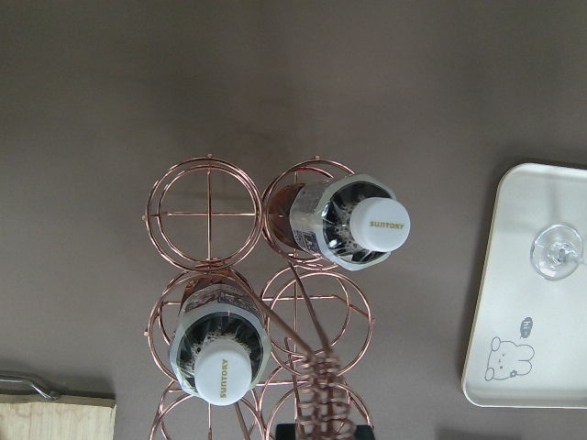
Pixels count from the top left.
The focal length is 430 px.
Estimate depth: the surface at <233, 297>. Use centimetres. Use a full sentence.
The camera is separated from the surface at <233, 297> by 31 centimetres.
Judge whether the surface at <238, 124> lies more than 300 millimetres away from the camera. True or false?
True.
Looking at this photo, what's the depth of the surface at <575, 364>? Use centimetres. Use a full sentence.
The surface at <575, 364> is at a depth of 56 centimetres.
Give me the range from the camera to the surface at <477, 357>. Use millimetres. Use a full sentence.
In camera coordinates, the surface at <477, 357> has a depth of 538 millimetres.
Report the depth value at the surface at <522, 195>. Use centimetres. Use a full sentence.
Measured from the camera, the surface at <522, 195> is 51 centimetres away.
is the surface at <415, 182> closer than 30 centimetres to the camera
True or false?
False.
